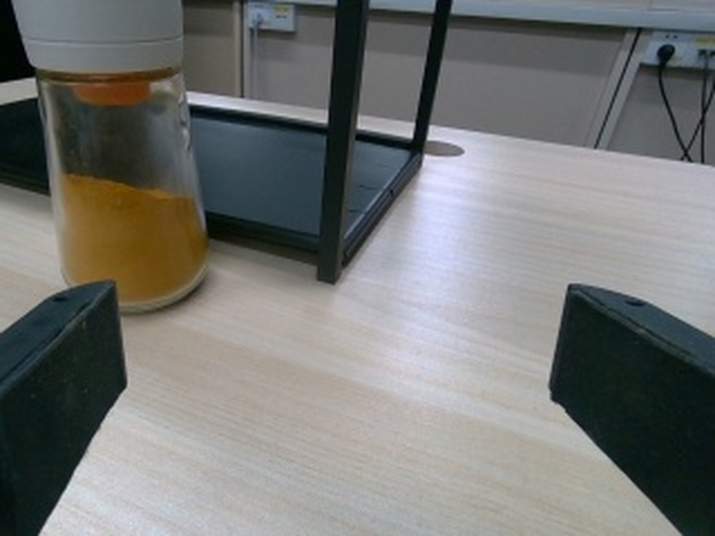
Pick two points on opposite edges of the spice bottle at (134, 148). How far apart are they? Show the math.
True size ~ 6.5 cm
Opposite edges: (47, 159), (189, 142)
Size in the image = sqrt((189 - 47)**2 + (159 - 142)**2) = 143 px
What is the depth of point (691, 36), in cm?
119.3
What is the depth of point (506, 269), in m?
0.306
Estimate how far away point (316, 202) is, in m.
0.342
